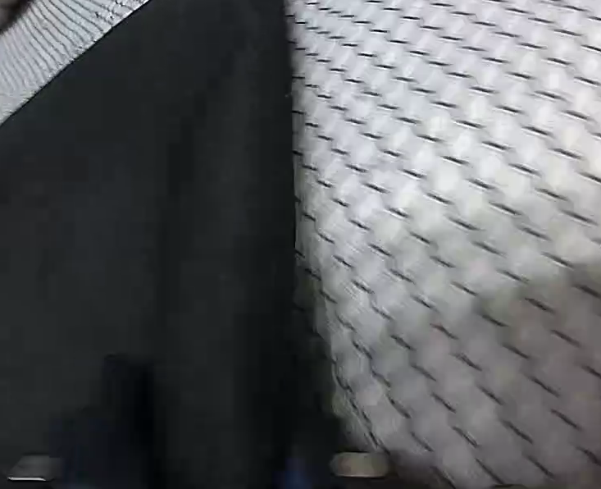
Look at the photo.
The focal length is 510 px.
Operator: How much distance separates the camera from point (542, 422)?
Robot: Approximately 8.7 cm
Operator: Please tell me the depth of point (495, 413) as seen from the camera.
Robot: Approximately 9.3 cm
Operator: What's the camera depth reading for point (463, 139)?
Robot: Approximately 12.5 cm
